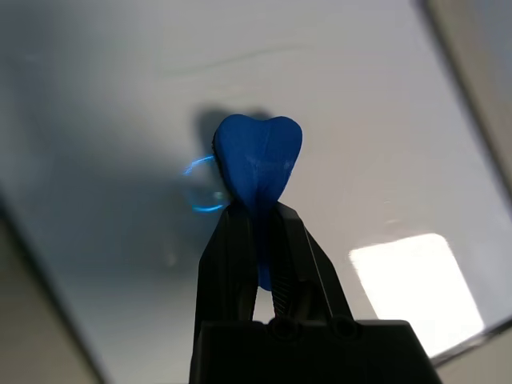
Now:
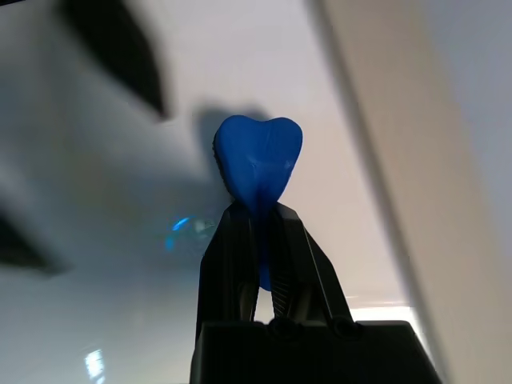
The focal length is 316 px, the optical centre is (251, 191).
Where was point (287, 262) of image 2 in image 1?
on the gripper
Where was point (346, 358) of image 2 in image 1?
on the gripper
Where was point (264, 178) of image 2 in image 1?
moved
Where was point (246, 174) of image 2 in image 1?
moved
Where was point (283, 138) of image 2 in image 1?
moved
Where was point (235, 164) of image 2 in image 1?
moved
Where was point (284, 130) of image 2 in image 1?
moved
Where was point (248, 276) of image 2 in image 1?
on the gripper
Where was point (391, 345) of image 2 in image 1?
on the gripper
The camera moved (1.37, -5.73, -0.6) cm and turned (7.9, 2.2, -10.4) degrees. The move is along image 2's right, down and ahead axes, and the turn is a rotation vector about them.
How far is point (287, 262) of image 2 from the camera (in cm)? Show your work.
In image 1: it moves with the camera, so can't triangulate
Estimated depth: about 9.7 cm
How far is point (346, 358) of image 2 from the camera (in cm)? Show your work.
In image 1: it moves with the camera, so can't triangulate
Estimated depth: about 6.2 cm
